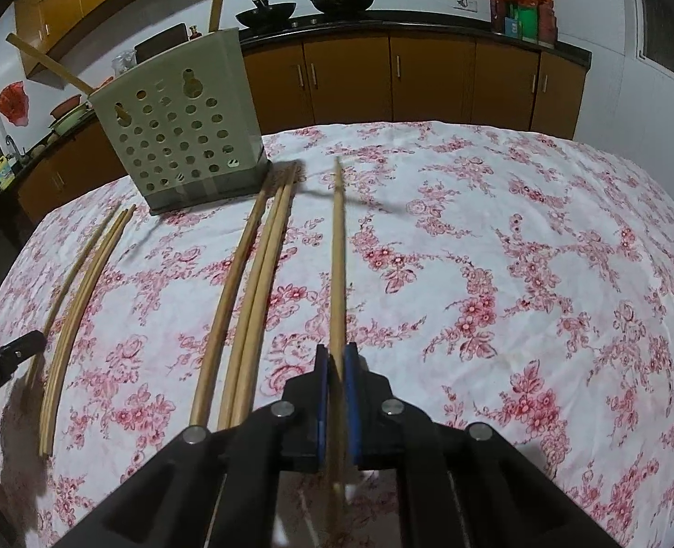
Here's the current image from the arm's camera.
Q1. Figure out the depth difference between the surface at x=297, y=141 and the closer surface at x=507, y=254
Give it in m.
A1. 0.135 m

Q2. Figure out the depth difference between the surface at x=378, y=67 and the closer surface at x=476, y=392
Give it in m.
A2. 0.923 m

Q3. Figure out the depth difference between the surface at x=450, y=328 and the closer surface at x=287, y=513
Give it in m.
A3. 0.049 m

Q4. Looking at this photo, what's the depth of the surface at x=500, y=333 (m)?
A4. 0.128 m

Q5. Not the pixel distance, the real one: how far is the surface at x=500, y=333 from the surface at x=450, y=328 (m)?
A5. 0.028 m

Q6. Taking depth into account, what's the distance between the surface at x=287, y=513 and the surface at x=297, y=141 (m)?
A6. 0.329 m

